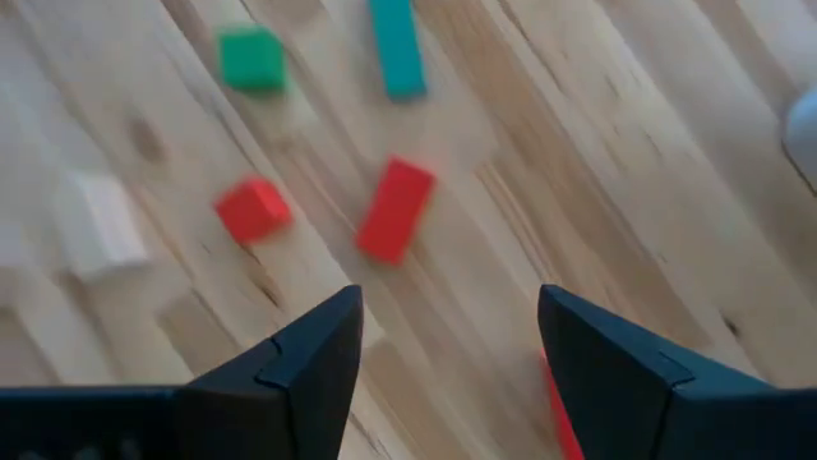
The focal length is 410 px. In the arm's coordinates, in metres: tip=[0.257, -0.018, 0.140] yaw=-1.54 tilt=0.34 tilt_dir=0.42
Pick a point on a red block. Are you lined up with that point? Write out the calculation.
Red block: pixel (406, 183)
Where the gripper would land: (466, 249)
Gap right in the image ≈ -0.037 m
Gap up in the image ≈ 0.041 m
Image right, in the arm's axes = (cos(yaw), sin(yaw)) = (cos(-1.54), sin(-1.54)) = (0.031, -1.000)
Image up, in the arm's axes = (-sin(yaw), cos(yaw)) = (1.000, 0.031)
Move = gap right · image right + gap up · image up = -0.037 · (0.031, -1.000) + 0.041 · (1.000, 0.031) = (0.040, 0.038) m
Goal = tip + move = (0.257, -0.018) + (0.040, 0.038) = (0.297, 0.020) m
Length of the move = √(0.040² + 0.038²) = 0.055 m
Lined up (within 0.02 m)? 0.055 ≥ 0.02, so no
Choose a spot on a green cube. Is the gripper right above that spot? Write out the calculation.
Green cube: pixel (250, 51)
Where the gripper would land: (466, 249)
Gap right in the image ≈ -0.125 m
Gap up in the image ≈ 0.118 m
Image right, in the arm's axes = (cos(yaw), sin(yaw)) = (cos(-1.54), sin(-1.54)) = (0.031, -1.000)
Image up, in the arm's axes = (-sin(yaw), cos(yaw)) = (1.000, 0.031)
Move = gap right · image right + gap up · image up = -0.125 · (0.031, -1.000) + 0.118 · (1.000, 0.031) = (0.114, 0.129) m
Goal = tip + move = (0.257, -0.018) + (0.114, 0.129) = (0.371, 0.111) m
Length of the move = √(0.114² + 0.129²) = 0.172 m
Lined up (within 0.02 m)? 0.172 ≥ 0.02, so no
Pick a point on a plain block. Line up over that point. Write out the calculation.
Plain block: pixel (104, 244)
Where the gripper would land: (466, 249)
Gap right in the image ≈ -0.253 m
Gap up in the image ≈ 0.001 m
Image right, in the arm's axes = (cos(yaw), sin(yaw)) = (cos(-1.54), sin(-1.54)) = (0.031, -1.000)
Image up, in the arm's axes = (-sin(yaw), cos(yaw)) = (1.000, 0.031)
Move = gap right · image right + gap up · image up = -0.253 · (0.031, -1.000) + 0.001 · (1.000, 0.031) = (-0.007, 0.253) m
Goal = tip + move = (0.257, -0.018) + (-0.007, 0.253) = (0.250, 0.235) m
Length of the move = √((-0.007)² + 0.253²) = 0.253 m
Lined up before moving (within 0.02 m)? 0.253 ≥ 0.02, so no
